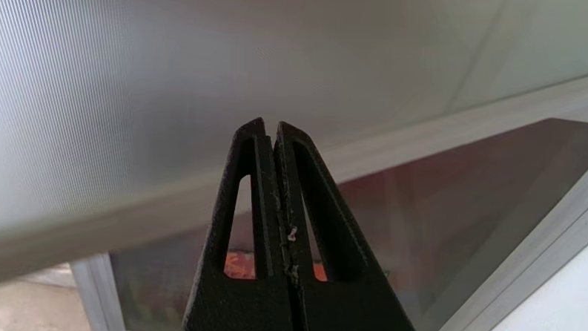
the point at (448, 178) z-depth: 54.7 centimetres.
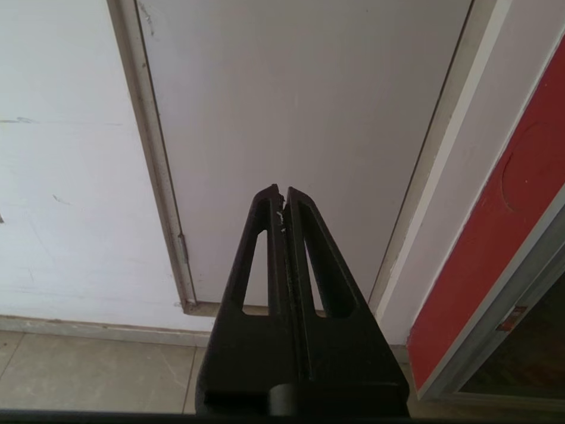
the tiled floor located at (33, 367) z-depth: 113.9 centimetres.
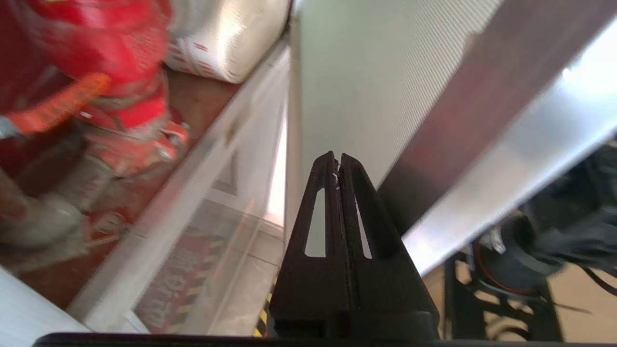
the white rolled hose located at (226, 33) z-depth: 42.3 centimetres.
